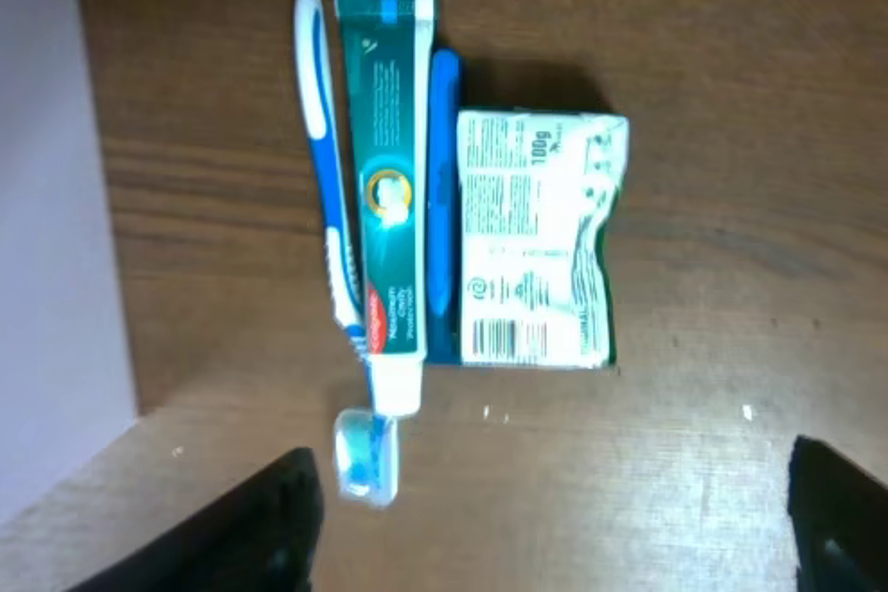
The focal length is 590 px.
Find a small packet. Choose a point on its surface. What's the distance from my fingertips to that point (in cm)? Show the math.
Where the fingertips would meet: pixel (531, 480), depth ~ 9.5 cm
Small packet: pixel (540, 159), depth ~ 18.5 cm
Ahead = object depth - fingertip depth = 18.5 - 9.5 = 9.0 cm
Right of the fingertips ~ 0.3 cm
Down from the fingertips ~ -6.9 cm
Distance = sqrt(ahead**2 + right**2 + down**2) = sqrt(9.0**2 + 0.3**2 + (-6.9)**2) = 11.3 cm
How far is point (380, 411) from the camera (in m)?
0.210
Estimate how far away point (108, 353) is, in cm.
21.4
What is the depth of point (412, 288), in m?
0.198
